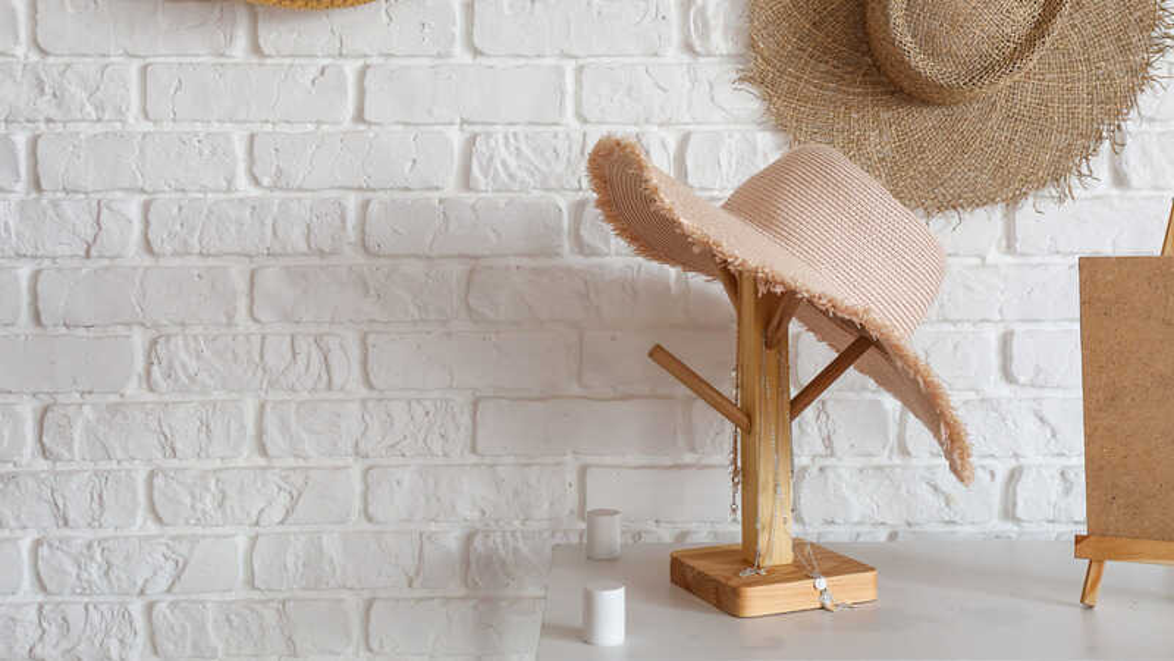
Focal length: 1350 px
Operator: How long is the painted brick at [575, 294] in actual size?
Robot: 0.208 metres
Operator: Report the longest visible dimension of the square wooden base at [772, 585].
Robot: 0.166 metres
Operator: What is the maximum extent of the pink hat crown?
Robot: 0.173 metres
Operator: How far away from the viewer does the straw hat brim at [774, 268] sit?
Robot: 0.997 metres
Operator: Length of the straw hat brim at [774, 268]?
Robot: 0.382 metres
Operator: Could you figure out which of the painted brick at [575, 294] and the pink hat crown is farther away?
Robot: the painted brick
